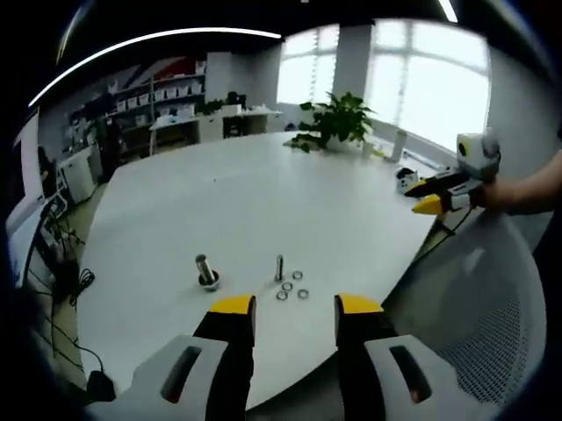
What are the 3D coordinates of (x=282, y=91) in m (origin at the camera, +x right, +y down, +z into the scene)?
(-0.223, -2.694, 3.463)

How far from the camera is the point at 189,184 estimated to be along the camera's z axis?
56.3 cm

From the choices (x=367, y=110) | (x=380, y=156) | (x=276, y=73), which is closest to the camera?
(x=367, y=110)

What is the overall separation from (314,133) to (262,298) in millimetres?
968

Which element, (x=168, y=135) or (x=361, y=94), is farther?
(x=168, y=135)

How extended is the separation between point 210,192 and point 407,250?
57.3 cm

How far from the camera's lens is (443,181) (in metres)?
0.242

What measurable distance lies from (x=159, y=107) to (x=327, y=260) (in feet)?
17.273

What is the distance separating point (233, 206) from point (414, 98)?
2.597 m

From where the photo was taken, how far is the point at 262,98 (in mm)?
4009

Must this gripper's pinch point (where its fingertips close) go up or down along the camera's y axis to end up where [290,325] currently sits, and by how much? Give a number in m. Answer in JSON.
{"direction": "down", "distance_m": 0.117}

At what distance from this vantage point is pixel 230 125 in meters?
3.211

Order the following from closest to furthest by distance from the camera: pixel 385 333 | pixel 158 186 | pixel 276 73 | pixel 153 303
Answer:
1. pixel 385 333
2. pixel 153 303
3. pixel 158 186
4. pixel 276 73

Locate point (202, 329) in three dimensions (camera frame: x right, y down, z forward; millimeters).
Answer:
(-40, 51, 63)

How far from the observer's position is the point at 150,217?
0.404m

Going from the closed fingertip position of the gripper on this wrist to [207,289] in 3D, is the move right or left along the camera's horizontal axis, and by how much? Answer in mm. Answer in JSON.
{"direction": "left", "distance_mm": 141}

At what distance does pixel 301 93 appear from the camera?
3.097 meters

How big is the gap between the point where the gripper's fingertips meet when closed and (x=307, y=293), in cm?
18.9

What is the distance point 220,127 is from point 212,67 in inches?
110.92

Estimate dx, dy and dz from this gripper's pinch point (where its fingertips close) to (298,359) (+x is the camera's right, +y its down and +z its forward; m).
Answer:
(0.010, 0.149, 0.073)

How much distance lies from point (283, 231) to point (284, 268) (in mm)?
102

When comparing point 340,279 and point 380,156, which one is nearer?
point 340,279

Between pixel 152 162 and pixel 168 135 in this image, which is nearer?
pixel 152 162

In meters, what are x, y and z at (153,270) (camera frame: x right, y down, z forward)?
(-0.274, 0.112, 0.277)

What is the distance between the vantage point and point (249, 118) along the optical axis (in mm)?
3214

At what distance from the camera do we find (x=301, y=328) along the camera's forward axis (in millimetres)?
238

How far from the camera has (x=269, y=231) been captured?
409mm
